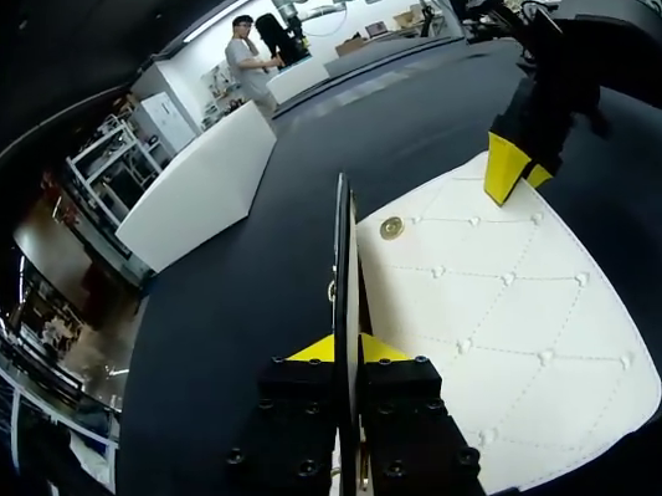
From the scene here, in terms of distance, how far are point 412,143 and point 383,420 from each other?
1.192 feet

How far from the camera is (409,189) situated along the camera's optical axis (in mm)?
283

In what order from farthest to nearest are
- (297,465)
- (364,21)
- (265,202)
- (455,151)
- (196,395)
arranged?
(364,21)
(265,202)
(455,151)
(196,395)
(297,465)

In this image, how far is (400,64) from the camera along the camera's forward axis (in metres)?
0.812

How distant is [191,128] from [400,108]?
522.1 cm

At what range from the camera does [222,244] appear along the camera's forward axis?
431 millimetres

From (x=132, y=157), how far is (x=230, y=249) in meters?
3.950

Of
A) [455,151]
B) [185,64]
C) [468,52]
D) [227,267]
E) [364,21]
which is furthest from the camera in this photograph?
[185,64]

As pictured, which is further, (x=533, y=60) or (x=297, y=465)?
(x=533, y=60)

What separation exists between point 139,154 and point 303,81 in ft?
10.628

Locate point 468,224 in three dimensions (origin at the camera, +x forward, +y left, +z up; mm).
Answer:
(152, -88, 15)

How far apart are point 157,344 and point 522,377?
1.502ft

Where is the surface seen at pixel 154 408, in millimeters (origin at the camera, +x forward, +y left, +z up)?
(247, 244, -217)

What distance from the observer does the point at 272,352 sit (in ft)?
0.743

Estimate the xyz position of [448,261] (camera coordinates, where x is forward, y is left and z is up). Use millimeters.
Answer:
(147, -71, -8)

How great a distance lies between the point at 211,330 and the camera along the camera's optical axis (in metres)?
0.292

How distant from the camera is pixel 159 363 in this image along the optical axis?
0.998 ft

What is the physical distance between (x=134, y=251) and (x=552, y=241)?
684mm

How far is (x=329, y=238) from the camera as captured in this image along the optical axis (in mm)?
295

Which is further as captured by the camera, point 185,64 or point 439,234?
point 185,64

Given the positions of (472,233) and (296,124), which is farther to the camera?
(296,124)

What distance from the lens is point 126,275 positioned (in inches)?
99.12

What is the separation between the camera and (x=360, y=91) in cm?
70.7
